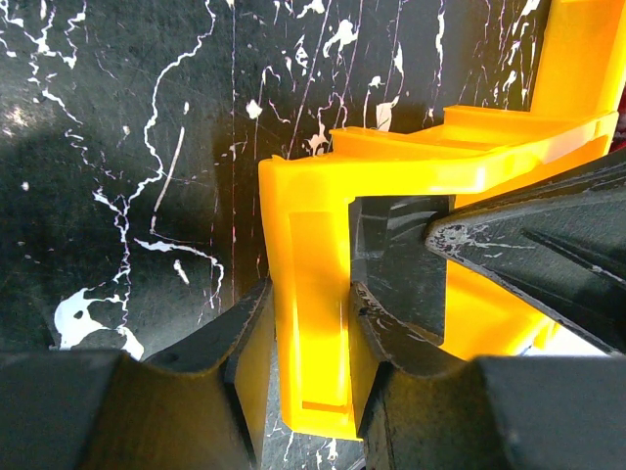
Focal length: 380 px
The picture puts the point at column 95, row 320 at a depth of 12.2cm.
The picture puts the point at column 35, row 387 at a depth of 3.2cm.
The picture puts the point at column 58, row 244 at a depth of 10.8cm.
The picture puts the point at column 297, row 143 at a depth of 15.9cm.
The picture puts the point at column 225, row 368 at a depth of 6.7cm.
The picture puts the point at column 60, row 132 at a depth of 10.0cm.
